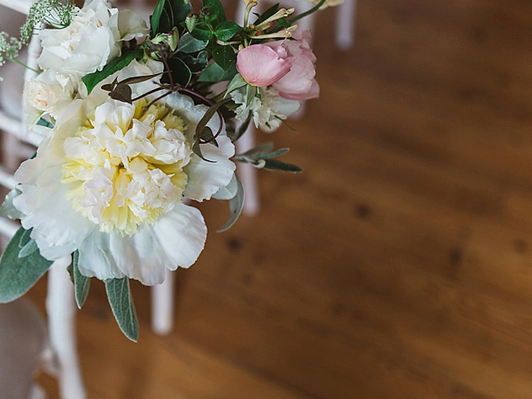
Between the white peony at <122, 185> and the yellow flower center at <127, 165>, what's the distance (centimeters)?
1.5
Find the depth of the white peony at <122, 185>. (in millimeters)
687
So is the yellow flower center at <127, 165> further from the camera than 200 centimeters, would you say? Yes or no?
no
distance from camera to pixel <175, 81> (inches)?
28.6
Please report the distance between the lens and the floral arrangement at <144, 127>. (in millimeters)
683
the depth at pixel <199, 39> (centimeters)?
71.4
